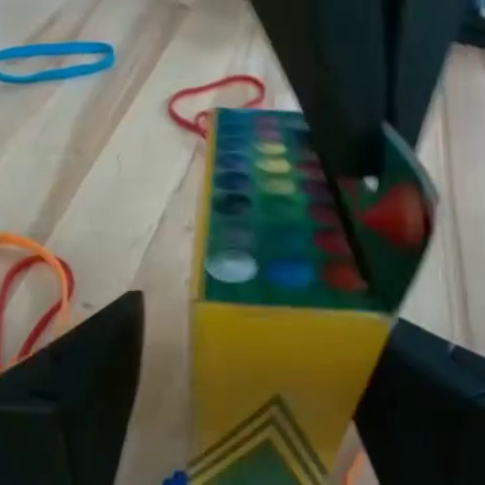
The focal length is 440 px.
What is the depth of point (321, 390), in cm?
6.6
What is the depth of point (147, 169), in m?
0.226
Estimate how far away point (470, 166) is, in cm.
24.8
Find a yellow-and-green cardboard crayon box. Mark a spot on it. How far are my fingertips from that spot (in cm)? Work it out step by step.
Where the fingertips would meet: at (244, 315), depth ≈ 10.9 cm
Yellow-and-green cardboard crayon box: at (290, 311), depth ≈ 5.7 cm
Ahead = object depth - fingertip depth = 5.7 - 10.9 = -5.2 cm
Right of the fingertips ≈ 0.1 cm
Down from the fingertips ≈ -0.9 cm
Straight-line distance = √(ahead² + right² + down²) = √((-5.2)² + 0.1² + (-0.9)²) = 5.3 cm
